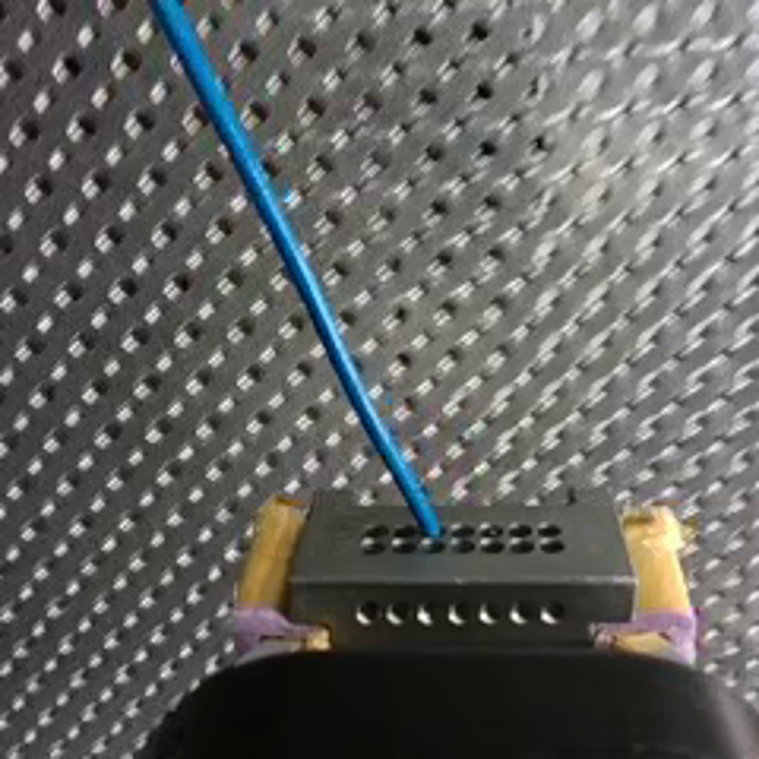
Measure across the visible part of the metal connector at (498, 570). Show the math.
Physical span ≈ 4.1 cm
Edge pixels: (289, 570), (630, 570)
Apparent span = 630 − 289 = 341 px
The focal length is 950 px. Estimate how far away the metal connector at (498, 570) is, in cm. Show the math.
Distance from the camera = focal length × physical span / apparent span = 950 × 4.1 / 341 = 11.4 cm
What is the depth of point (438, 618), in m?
0.11
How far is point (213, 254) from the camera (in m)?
0.35
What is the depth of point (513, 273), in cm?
36.5
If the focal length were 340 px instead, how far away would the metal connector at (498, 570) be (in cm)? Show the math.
Distance from the camera = focal length × physical span / apparent span = 340 × 4.1 / 341 = 4.1 cm
